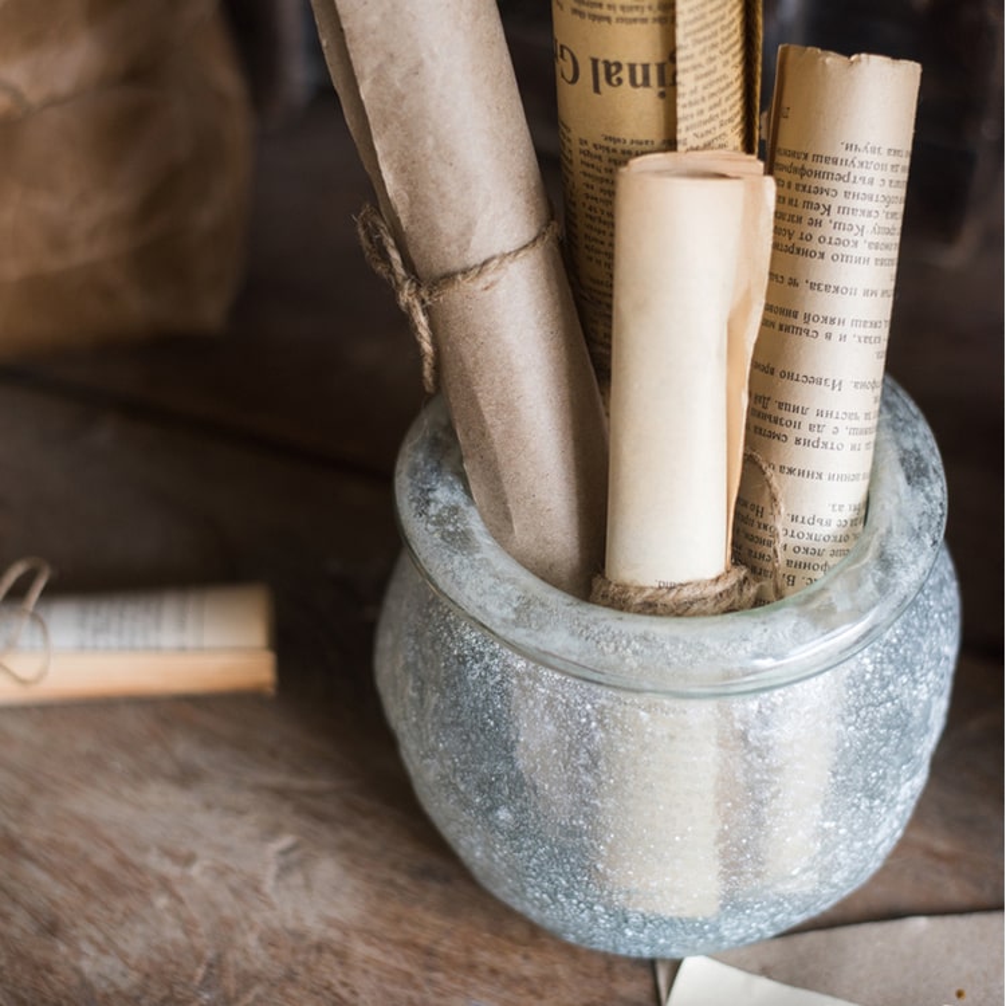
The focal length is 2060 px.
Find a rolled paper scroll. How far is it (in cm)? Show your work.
Location: (679, 490)
Edge pixels: (663, 914), (690, 157)
Span in the image = √((690 − 663)² + (914 − 157)²) = 757 px
Real span ≈ 16.5 cm
Distance = focal length × real span ÷ span in the image = 2060 × 16.5 ÷ 757 = 44.9 cm
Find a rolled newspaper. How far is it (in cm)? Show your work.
Location: (821, 368)
Edge pixels: (788, 877), (848, 59)
Span in the image = √((848 − 788)² + (877 − 59)²) = 820 px
Real span ≈ 18.4 cm
Distance = focal length × real span ÷ span in the image = 2060 × 18.4 ÷ 820 = 46.2 cm
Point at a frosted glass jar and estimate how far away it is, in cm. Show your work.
Location: (669, 715)
Edge pixels: (392, 723), (943, 711)
Span in the image = √((943 − 392)² + (723 − 711)²) = 551 px
Real span ≈ 12.8 cm
Distance = focal length × real span ÷ span in the image = 2060 × 12.8 ÷ 551 = 47.9 cm
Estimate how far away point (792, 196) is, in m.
0.453
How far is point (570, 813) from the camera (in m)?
0.477
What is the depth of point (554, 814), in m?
0.479
